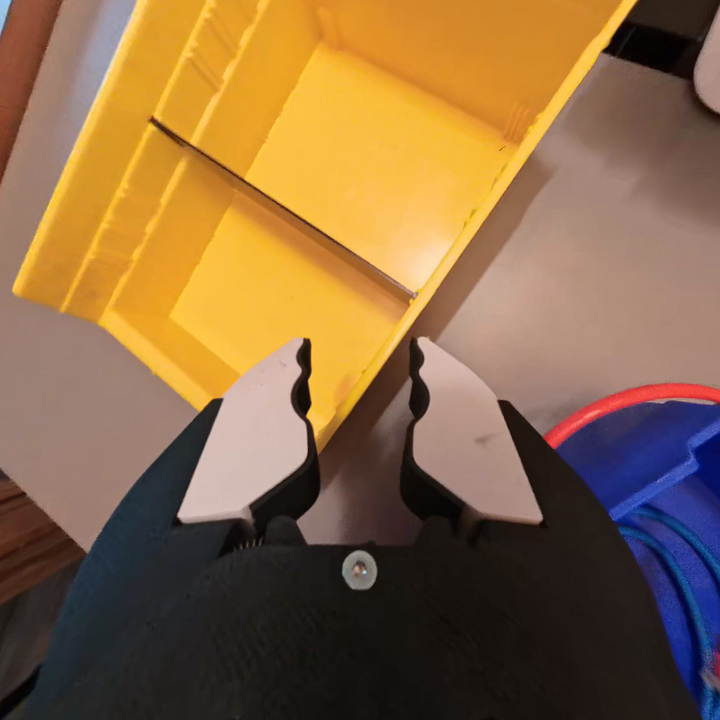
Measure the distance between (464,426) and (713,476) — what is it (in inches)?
8.47

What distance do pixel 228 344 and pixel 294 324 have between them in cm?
6.6

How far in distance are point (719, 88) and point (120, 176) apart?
1.192 feet

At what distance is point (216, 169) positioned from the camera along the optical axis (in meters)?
0.211

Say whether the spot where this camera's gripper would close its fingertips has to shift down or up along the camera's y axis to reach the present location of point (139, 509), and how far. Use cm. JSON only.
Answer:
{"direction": "down", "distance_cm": 3.9}

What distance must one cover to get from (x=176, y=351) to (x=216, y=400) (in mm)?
183

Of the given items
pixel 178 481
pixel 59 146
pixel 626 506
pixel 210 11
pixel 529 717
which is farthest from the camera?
pixel 59 146

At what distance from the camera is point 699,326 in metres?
0.186

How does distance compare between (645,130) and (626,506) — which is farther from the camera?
(645,130)

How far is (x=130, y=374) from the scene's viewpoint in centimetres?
29.7

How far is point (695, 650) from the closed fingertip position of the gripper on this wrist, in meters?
0.291

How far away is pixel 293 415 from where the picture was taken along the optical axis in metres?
0.086

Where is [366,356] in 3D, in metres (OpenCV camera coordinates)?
(0.005, -0.003, 0.238)

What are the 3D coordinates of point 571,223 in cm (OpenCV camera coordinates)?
(14.1, -9.1, 20.1)

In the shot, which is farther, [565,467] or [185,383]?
[185,383]

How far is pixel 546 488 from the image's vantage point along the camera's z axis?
0.219 feet

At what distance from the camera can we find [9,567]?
561 millimetres

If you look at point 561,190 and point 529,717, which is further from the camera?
point 561,190

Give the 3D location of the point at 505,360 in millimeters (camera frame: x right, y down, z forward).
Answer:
(103, 0, 214)

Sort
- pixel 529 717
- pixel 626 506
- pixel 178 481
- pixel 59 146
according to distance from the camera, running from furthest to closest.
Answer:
pixel 59 146 → pixel 626 506 → pixel 178 481 → pixel 529 717

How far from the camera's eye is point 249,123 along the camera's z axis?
0.763 ft

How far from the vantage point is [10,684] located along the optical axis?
1327 millimetres

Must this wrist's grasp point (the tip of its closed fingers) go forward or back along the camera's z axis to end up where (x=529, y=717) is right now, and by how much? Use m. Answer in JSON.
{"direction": "back", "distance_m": 0.108}

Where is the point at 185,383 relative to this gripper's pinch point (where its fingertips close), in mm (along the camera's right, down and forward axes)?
(-127, 25, 75)

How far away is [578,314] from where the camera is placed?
0.202m

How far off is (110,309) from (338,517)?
0.243m

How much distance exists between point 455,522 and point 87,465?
0.399 metres
